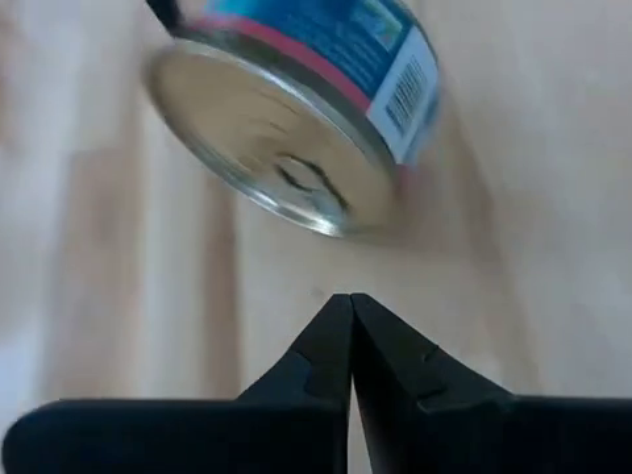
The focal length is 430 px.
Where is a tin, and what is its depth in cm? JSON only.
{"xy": [292, 83], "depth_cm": 9.8}
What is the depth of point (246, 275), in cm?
16.9
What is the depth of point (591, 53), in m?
0.172
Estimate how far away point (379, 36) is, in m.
0.107
